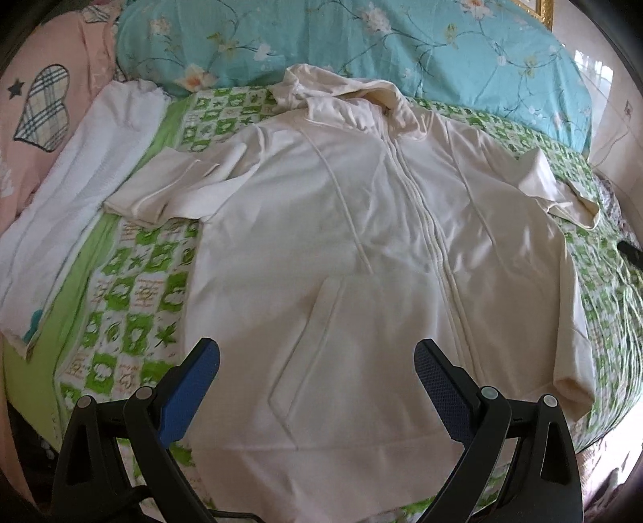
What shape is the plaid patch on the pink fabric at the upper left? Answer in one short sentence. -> The plaid patch is heart-shaped.
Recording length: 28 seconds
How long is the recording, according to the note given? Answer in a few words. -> 28 seconds
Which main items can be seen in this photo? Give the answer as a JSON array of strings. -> ["cream zip-up hoodie", "green patterned bed sheet", "blue floral pillow", "pink cushion", "white towel", "black gripper jaws"]
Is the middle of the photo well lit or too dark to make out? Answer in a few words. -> Well lit
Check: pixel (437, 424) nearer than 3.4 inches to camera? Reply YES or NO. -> NO
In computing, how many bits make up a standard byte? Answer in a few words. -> Eight bits
